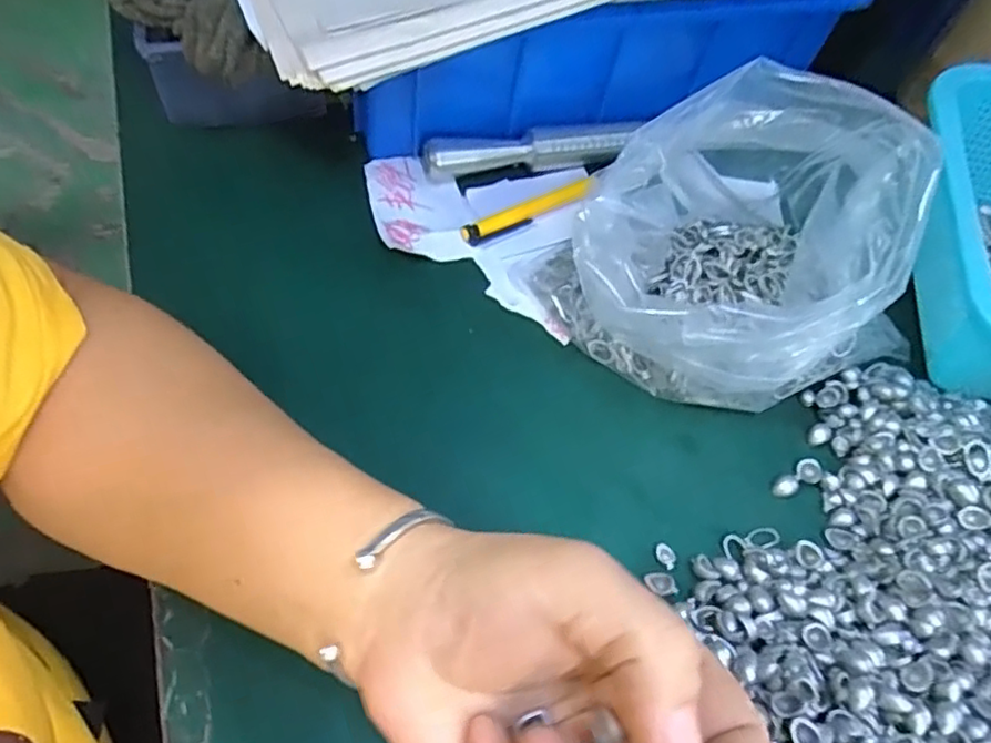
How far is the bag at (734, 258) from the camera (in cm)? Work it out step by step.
Edge pixels: (530, 274), (911, 274)
Real size ≈ 17.6 cm
Size in pixels = 911 − 530 = 381 px
Focal length ≈ 700 px
Depth = focal length × real size / size in pixels = 700 × 17.6 / 381 = 32.3 cm
